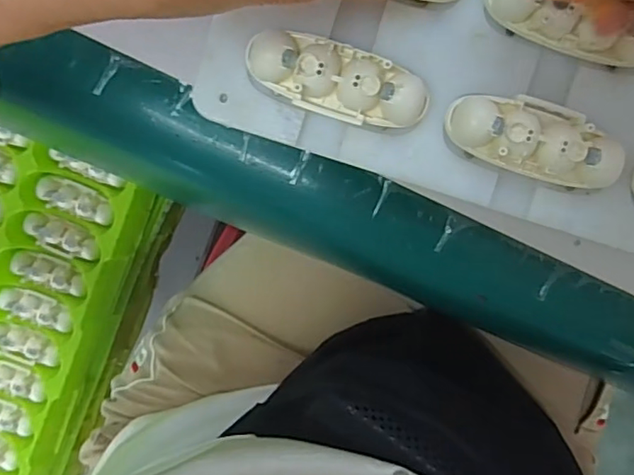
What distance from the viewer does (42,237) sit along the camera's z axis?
0.455 meters

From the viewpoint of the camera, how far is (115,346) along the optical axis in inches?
20.37

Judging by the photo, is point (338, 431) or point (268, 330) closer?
point (338, 431)

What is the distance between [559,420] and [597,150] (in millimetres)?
282

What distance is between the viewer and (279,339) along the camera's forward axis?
1.248 feet

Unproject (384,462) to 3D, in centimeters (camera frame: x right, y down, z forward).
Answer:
(3.4, 11.1, 28.8)

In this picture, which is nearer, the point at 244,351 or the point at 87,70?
the point at 87,70

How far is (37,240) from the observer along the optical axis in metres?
0.455

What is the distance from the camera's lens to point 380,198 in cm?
22.6

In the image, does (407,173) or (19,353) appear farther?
(19,353)

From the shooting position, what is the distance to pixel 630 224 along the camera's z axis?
20.4cm

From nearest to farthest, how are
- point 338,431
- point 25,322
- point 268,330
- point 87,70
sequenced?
1. point 87,70
2. point 338,431
3. point 268,330
4. point 25,322

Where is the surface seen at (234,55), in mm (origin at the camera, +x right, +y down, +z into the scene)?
(-29, -65, 201)

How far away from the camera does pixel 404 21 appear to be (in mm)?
197

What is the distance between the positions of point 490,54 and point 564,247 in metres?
0.085

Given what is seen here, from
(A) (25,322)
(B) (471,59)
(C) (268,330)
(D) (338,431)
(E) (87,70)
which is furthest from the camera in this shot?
(A) (25,322)

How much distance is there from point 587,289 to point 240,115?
0.155 m

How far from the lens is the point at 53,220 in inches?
17.83

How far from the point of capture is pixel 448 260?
231mm

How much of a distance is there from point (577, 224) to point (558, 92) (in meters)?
0.049

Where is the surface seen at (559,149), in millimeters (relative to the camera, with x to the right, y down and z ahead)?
(83, -30, 188)

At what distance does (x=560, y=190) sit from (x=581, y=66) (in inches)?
1.80
